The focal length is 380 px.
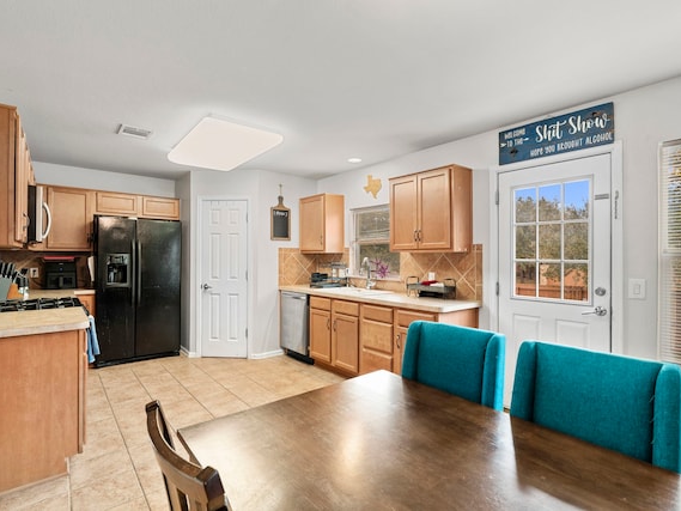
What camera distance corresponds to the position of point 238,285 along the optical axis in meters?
4.89

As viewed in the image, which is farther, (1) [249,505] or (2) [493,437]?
(2) [493,437]

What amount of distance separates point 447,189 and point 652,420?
2458 mm

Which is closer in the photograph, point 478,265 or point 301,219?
point 478,265

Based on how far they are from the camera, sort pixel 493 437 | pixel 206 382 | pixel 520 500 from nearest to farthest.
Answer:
pixel 520 500
pixel 493 437
pixel 206 382

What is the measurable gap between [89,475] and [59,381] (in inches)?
23.6

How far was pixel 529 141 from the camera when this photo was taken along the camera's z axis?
2987 mm

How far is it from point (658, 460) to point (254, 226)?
174 inches

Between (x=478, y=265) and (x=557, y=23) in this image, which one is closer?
(x=557, y=23)

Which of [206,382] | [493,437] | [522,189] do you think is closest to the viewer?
[493,437]

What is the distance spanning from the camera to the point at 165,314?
484 cm

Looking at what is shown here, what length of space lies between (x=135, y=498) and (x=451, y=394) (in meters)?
1.84

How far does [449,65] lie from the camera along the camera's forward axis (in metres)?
2.20

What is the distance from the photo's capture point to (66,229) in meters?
4.56

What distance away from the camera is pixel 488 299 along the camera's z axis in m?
3.25

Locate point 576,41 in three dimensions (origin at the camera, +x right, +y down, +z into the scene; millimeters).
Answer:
(1230, -1117, 1918)

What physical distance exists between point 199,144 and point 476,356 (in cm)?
284

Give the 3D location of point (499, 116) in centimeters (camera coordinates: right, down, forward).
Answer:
(127, -111, 295)

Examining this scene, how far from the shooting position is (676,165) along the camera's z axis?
2.27m

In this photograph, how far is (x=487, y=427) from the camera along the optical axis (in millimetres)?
1187

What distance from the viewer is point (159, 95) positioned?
8.72 ft

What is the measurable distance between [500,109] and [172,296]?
4.28 m

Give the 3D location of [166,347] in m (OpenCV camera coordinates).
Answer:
(-2.20, 1.17, 4.85)
